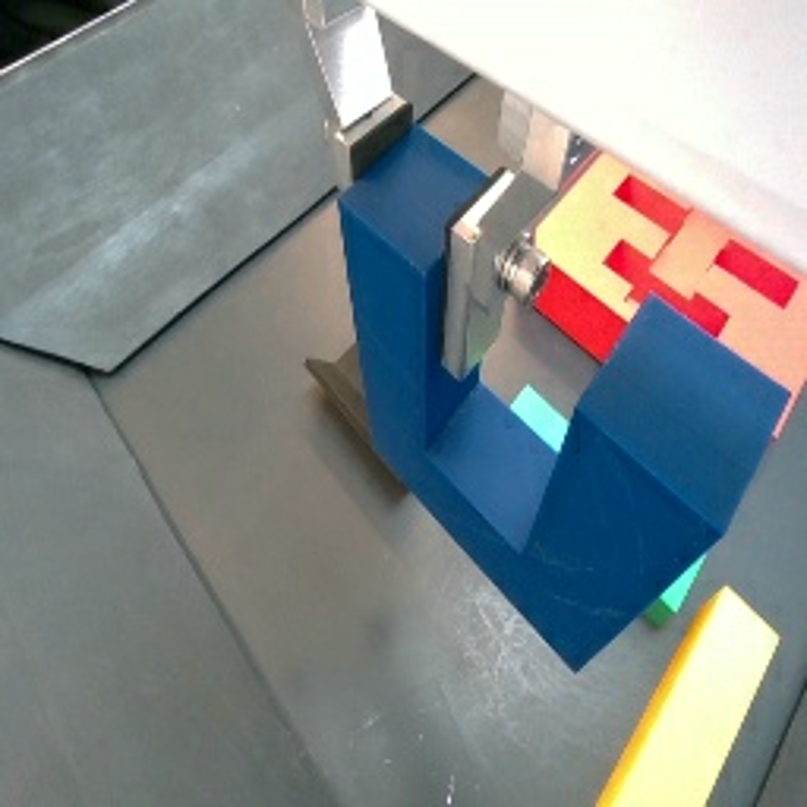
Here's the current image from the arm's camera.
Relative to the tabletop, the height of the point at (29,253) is 78mm.
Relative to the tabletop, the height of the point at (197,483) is 0mm.
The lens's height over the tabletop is 375mm.
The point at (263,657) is 0mm above the tabletop.
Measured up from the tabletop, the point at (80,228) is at 73mm.
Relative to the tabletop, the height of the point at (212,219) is 35mm.
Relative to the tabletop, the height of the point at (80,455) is 36mm.
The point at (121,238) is 56mm above the tabletop.
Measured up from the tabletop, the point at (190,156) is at 69mm.
